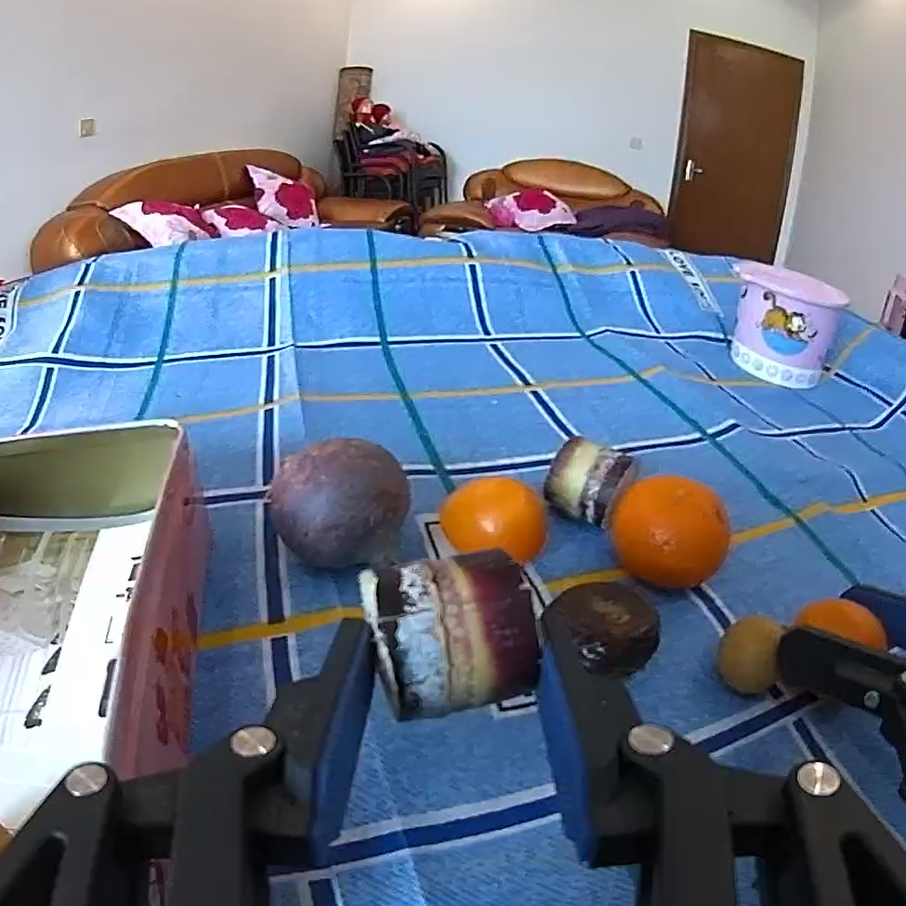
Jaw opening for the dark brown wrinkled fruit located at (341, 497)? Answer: About 4.7 cm.
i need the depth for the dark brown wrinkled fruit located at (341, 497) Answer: About 18.1 cm.
